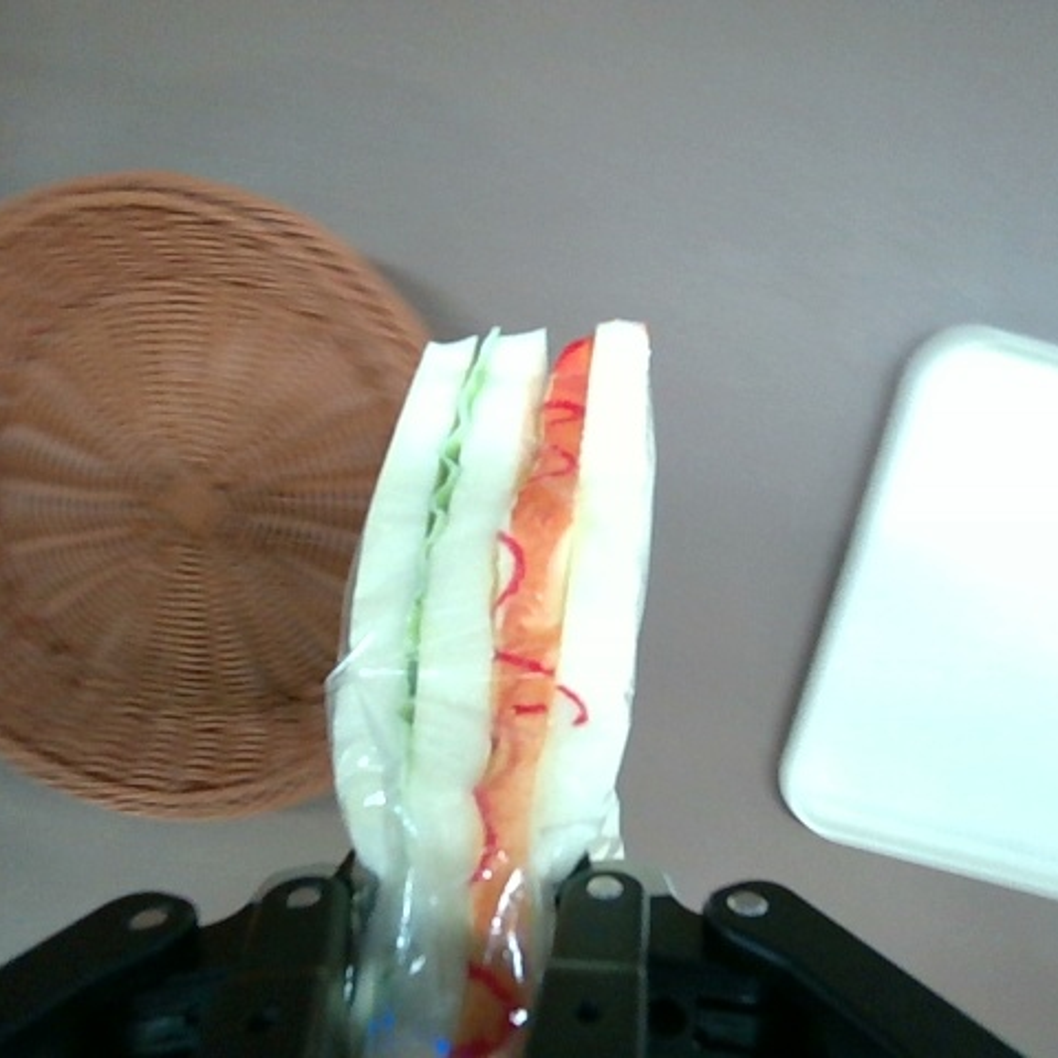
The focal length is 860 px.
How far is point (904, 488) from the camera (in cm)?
42.0
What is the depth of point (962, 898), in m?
0.459
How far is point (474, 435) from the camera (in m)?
0.165
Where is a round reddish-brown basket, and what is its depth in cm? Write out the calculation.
Pixel: (142, 375)
Edge pixels: (54, 784), (183, 178)
Apparent size = √((183 − 54)² + (784 − 178)²) = 620 px
Actual size ≈ 28.6 cm
Distance = focal length × actual size ÷ apparent size = 860 × 28.6 ÷ 620 = 39.7 cm
